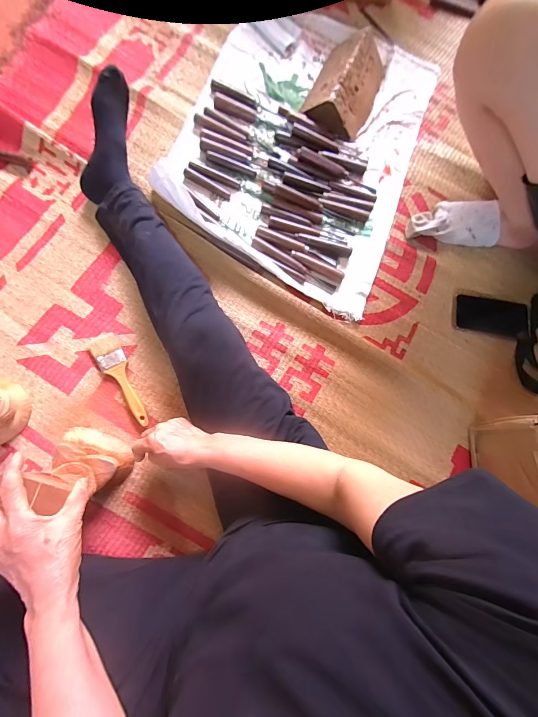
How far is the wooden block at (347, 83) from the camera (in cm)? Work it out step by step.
Edge pixels: (372, 32), (322, 129)
Physical span across the view ≈ 23.4 cm
Span in the image = √((372 - 322)² + (129 - 32)²) = 109 px
Focal length ≈ 320 px
Depth = focal length × physical span / span in the image = 320 × 23.4 / 109 = 68.7 cm
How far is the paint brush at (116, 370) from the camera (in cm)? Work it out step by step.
Edge pixels: (98, 338), (148, 425)
Physical span across the view ≈ 18.0 cm
Span in the image = √((148 - 98)² + (425 - 338)²) = 100 px
Depth = focal length × physical span / span in the image = 320 × 18.0 / 100 = 57.6 cm
